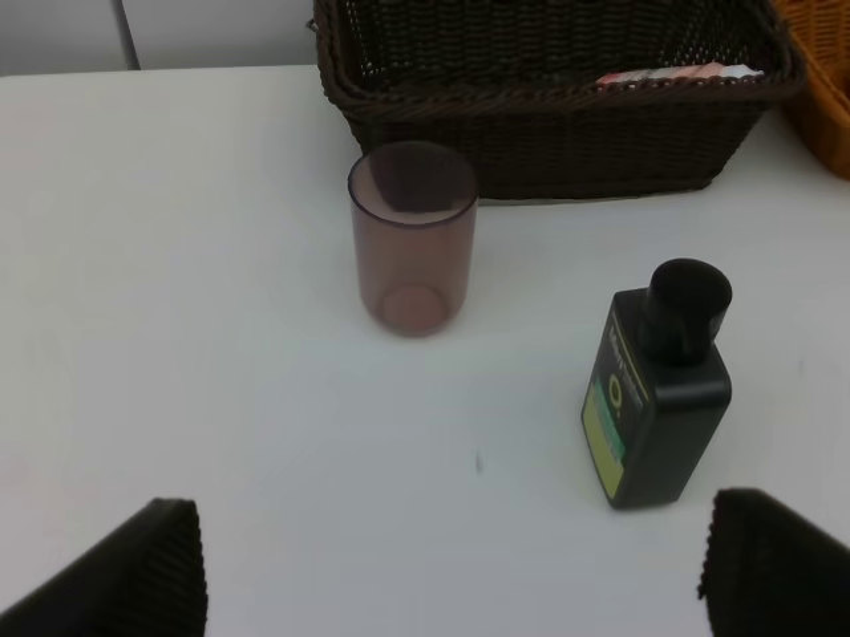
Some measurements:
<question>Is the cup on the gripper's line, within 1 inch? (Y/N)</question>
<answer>N.</answer>
